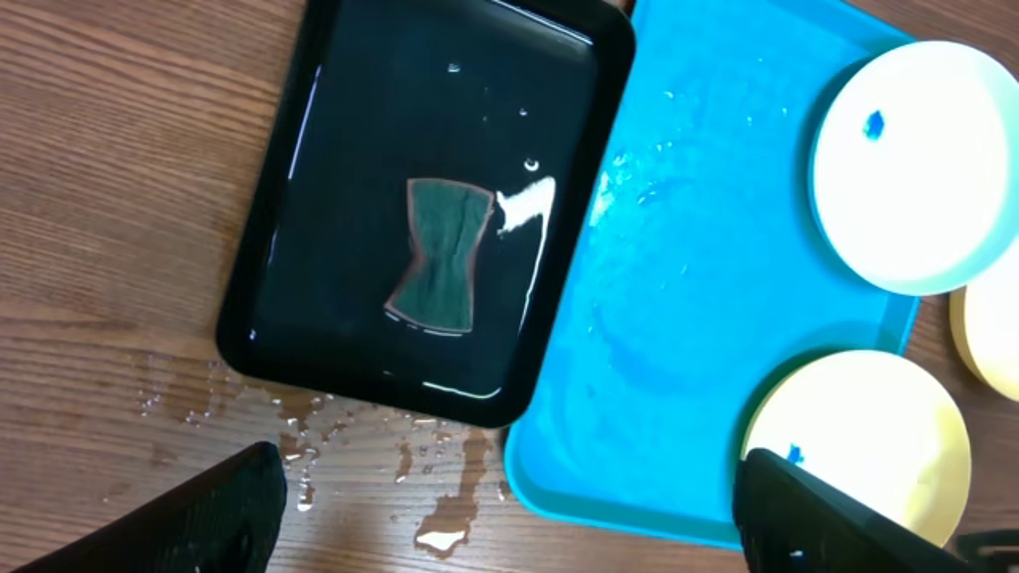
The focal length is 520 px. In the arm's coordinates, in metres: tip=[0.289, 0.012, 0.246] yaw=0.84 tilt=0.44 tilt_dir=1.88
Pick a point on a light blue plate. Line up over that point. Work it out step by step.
Light blue plate: at (712, 296)
Where the gripper would land: (421, 308)
Error right in the image ≈ 0.215 m
Error up in the image ≈ 0.004 m
Image right, in the arm's axes = (cos(yaw), sin(yaw)) = (cos(0.84), sin(0.84)) = (0.667, 0.745)
Image up, in the arm's axes = (-sin(yaw), cos(yaw)) = (-0.745, 0.667)
Move = error right × image right + error up × image up = 0.215 × (0.667, 0.745) + 0.004 × (-0.745, 0.667) = (0.140, 0.163) m
Goal = tip + move = (0.289, 0.012) + (0.140, 0.163) = (0.429, 0.175) m
Distance to move = √(0.140² + 0.163²) = 0.215 m
Lined up to begin with (within 0.02 m)? 0.215 ≥ 0.02, so no
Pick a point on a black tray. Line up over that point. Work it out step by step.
Black tray: at (451, 94)
Where the gripper would land: (421, 308)
Error right in the image ≈ 0.020 m
Error up in the image ≈ 0.137 m
Image right, in the arm's axes = (cos(yaw), sin(yaw)) = (cos(0.84), sin(0.84)) = (0.667, 0.745)
Image up, in the arm's axes = (-sin(yaw), cos(yaw)) = (-0.745, 0.667)
Move = error right × image right + error up × image up = 0.020 × (0.667, 0.745) + 0.137 × (-0.745, 0.667) = (-0.089, 0.106) m
Goal = tip + move = (0.289, 0.012) + (-0.089, 0.106) = (0.200, 0.118) m
Distance to move = √((-0.089)² + 0.106²) = 0.138 m
Lined up to begin with (within 0.02 m)? 0.138 ≥ 0.02, so no
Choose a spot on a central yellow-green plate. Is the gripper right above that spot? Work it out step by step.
Central yellow-green plate: at (857, 419)
Where the gripper would land: (421, 308)
Error right in the image ≈ 0.345 m
Error up in the image ≈ -0.096 m
Image right, in the arm's axes = (cos(yaw), sin(yaw)) = (cos(0.84), sin(0.84)) = (0.667, 0.745)
Image up, in the arm's axes = (-sin(yaw), cos(yaw)) = (-0.745, 0.667)
Move = error right × image right + error up × image up = 0.345 × (0.667, 0.745) + (-0.096) × (-0.745, 0.667) = (0.302, 0.193) m
Goal = tip + move = (0.289, 0.012) + (0.302, 0.193) = (0.591, 0.205) m
Distance to move = √(0.302² + 0.193²) = 0.358 m
Lined up (within 0.02 m)? 0.358 ≥ 0.02, so no
